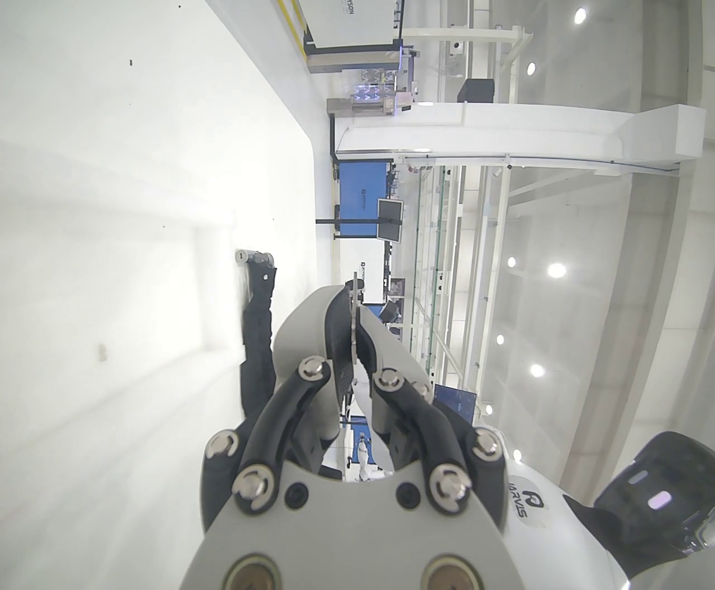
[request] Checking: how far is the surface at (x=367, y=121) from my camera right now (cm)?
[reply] 391.0 cm.
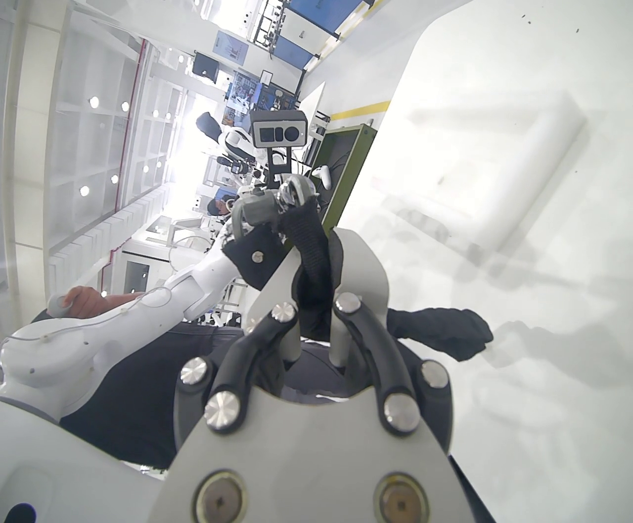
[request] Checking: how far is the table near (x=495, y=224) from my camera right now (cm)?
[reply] 24.1 cm.
